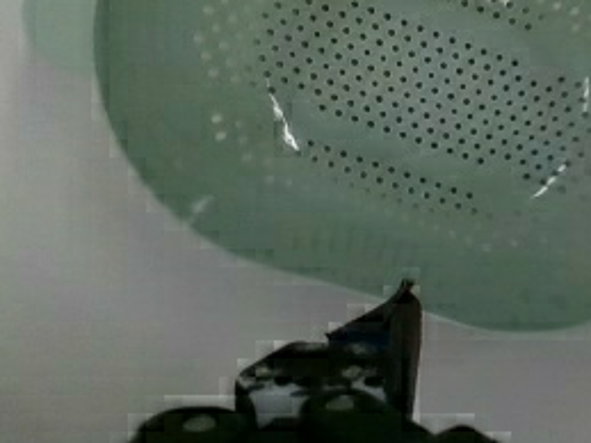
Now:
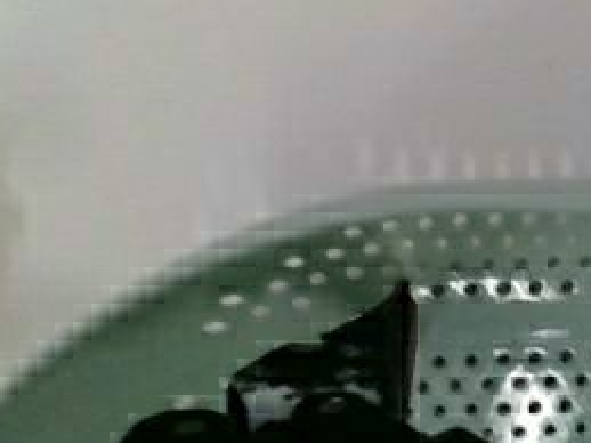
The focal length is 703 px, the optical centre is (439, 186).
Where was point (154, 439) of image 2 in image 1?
on the gripper
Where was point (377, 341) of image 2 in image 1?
on the gripper
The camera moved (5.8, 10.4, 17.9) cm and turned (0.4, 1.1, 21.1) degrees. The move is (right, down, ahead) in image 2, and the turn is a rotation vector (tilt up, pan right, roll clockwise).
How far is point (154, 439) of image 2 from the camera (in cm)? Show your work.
In image 1: it moves with the camera, so can't triangulate
Estimated depth ≈ 9.5 cm
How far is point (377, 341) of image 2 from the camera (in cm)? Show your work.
In image 1: it moves with the camera, so can't triangulate
Estimated depth ≈ 12.7 cm
